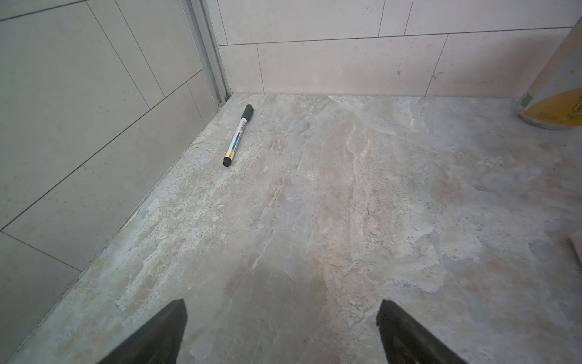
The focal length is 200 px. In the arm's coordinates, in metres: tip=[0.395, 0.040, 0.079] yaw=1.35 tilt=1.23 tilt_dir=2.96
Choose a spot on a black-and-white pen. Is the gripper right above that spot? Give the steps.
Black-and-white pen: pixel (237, 135)
Where the gripper would land: (290, 343)
Offset right in the picture ≈ -0.070 m
Offset up in the picture ≈ 0.246 m
Picture right, in the arm's axes = (cos(yaw), sin(yaw)) = (cos(1.35), sin(1.35)) = (0.219, 0.976)
Picture up, in the arm's axes = (-sin(yaw), cos(yaw)) = (-0.976, 0.219)
Move = offset right · picture right + offset up · picture up = -0.070 · (0.219, 0.976) + 0.246 · (-0.976, 0.219) = (-0.255, -0.014) m
Goal = tip + move = (0.395, 0.040) + (-0.255, -0.014) = (0.140, 0.026) m
Distance to move = √((-0.255)² + (-0.014)²) = 0.255 m
Lined up (within 0.02 m)? 0.255 ≥ 0.02, so no
